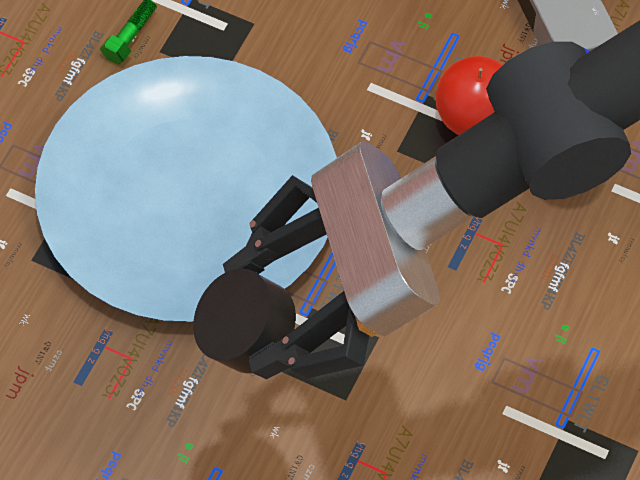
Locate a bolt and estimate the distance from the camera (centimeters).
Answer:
(127,33), 172.2 centimeters

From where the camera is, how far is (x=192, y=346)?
1.618 m

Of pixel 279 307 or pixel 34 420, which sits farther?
pixel 34 420

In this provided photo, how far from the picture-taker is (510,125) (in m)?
1.325

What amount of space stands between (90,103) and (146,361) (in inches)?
8.08

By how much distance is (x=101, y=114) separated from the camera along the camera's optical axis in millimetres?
1691

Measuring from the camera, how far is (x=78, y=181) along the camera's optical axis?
5.471ft

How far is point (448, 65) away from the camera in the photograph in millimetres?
1728

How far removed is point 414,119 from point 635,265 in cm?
19.5

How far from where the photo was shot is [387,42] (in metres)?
1.737

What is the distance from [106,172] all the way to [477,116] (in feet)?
0.884

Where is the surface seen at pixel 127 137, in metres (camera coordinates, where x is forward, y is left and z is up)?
(1.691, 0.140, 0.074)

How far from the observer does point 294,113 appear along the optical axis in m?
1.690

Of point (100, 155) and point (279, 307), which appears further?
point (100, 155)

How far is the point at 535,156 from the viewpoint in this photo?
4.285 ft

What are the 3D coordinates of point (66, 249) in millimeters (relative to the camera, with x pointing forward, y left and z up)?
(1636, 178, -7)

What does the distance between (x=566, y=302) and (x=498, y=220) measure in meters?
0.080
